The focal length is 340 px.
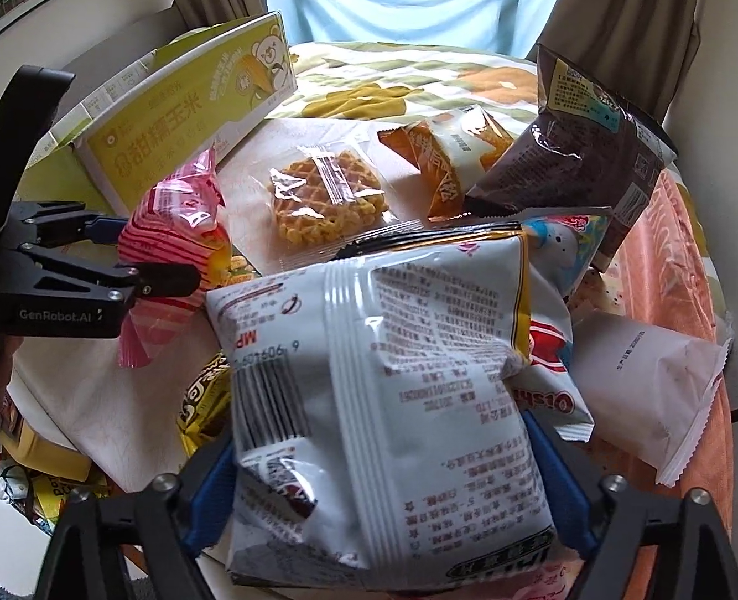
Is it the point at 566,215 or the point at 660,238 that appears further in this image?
the point at 660,238

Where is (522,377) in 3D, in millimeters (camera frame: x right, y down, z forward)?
(53, 26, 106)

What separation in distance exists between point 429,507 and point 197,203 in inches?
6.76

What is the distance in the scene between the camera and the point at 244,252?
0.785 feet

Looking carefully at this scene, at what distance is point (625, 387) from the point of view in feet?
0.366

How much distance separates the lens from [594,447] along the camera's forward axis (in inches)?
5.35

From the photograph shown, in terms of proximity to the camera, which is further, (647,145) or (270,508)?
(647,145)

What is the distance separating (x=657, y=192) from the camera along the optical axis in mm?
215

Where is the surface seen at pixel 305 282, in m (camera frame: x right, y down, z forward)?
(-0.017, -0.005, 0.090)

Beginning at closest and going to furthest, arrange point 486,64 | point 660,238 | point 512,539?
1. point 512,539
2. point 660,238
3. point 486,64

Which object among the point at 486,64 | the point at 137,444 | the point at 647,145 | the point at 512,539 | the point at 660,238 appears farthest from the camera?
the point at 486,64

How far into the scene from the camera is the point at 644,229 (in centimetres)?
21.4

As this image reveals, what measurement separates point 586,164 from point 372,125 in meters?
0.245

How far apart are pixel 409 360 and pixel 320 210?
6.61 inches

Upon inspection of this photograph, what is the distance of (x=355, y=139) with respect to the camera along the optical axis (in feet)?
1.023

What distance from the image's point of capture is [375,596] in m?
0.113

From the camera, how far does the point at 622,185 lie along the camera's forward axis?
0.134 m

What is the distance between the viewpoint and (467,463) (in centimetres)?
7.0

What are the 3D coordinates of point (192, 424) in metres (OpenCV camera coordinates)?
(-0.070, 0.047, 0.114)

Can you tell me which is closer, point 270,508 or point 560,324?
point 270,508

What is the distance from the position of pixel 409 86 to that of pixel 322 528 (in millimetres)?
942

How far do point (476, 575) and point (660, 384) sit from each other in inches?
4.33

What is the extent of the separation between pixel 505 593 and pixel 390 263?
120mm
